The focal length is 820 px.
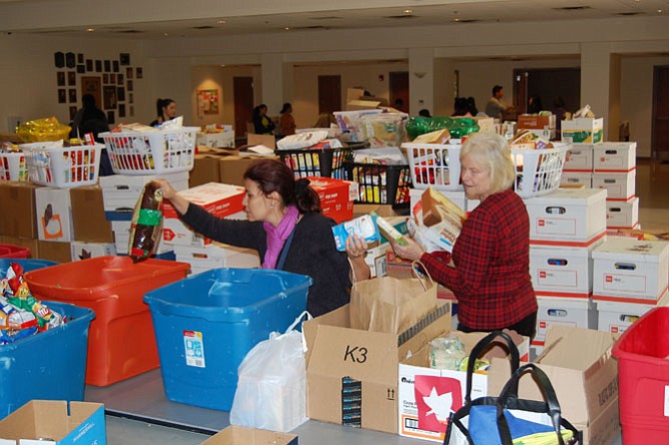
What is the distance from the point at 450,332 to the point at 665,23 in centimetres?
1199

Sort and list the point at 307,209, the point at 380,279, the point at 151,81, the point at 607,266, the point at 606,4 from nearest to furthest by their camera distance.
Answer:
1. the point at 380,279
2. the point at 307,209
3. the point at 607,266
4. the point at 606,4
5. the point at 151,81

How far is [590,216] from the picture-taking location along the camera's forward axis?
14.0 feet

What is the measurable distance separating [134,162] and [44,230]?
826 millimetres

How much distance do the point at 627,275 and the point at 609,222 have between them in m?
4.04

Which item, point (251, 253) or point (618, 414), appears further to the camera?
point (251, 253)

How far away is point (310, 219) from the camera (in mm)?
3062

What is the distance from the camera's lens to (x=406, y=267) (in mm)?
4105

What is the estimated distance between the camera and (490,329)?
122 inches

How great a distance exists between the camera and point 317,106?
2117 cm

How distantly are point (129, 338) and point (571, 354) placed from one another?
1.46 meters

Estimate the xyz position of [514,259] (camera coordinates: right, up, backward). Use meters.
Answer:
(0.67, -0.14, -3.06)

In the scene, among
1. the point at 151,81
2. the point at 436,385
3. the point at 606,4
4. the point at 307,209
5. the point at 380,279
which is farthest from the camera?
the point at 151,81

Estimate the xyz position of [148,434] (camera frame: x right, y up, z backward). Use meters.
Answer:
(-0.54, -0.62, -2.40)

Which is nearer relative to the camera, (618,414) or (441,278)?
(618,414)

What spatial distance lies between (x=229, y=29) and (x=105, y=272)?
12.0m

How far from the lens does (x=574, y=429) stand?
1800mm

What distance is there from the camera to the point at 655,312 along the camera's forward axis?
2283mm

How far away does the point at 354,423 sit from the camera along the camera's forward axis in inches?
92.4

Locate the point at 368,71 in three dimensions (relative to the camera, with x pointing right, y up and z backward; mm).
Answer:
(859, 3773, -20500)

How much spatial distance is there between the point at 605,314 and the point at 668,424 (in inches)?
96.6

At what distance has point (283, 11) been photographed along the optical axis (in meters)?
11.0
